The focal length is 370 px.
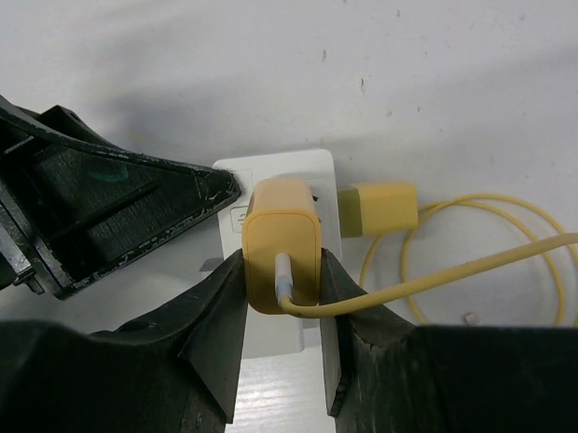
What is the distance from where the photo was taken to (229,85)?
27.6cm

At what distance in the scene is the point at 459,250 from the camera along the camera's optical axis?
237 millimetres

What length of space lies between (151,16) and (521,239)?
1.054ft

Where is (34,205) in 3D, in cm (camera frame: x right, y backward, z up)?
(-10.6, -15.4, 0.5)

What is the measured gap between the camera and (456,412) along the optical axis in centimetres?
3.0

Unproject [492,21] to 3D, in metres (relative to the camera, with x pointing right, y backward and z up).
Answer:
(0.146, -0.257, 0.140)

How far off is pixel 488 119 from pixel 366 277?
13.7 centimetres

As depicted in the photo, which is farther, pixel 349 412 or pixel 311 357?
pixel 311 357

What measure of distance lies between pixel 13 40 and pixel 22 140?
0.225 meters

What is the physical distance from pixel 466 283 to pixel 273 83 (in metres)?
0.194

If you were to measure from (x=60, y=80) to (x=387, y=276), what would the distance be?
0.970ft

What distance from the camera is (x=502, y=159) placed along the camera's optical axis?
24.2cm

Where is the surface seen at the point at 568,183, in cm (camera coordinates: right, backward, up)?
(18.4, -23.4, 2.1)

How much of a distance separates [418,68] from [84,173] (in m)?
0.225

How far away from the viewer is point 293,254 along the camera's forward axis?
0.440 ft

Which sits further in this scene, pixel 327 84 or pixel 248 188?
pixel 327 84

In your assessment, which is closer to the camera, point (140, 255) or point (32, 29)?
point (140, 255)

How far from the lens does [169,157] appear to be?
273 mm

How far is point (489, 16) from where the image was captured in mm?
258

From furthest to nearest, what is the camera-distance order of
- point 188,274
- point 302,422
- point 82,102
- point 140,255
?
point 82,102 → point 188,274 → point 302,422 → point 140,255

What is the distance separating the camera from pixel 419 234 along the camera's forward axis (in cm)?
24.2

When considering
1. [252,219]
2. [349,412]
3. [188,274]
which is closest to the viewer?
[349,412]

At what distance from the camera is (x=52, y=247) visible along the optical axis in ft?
0.495
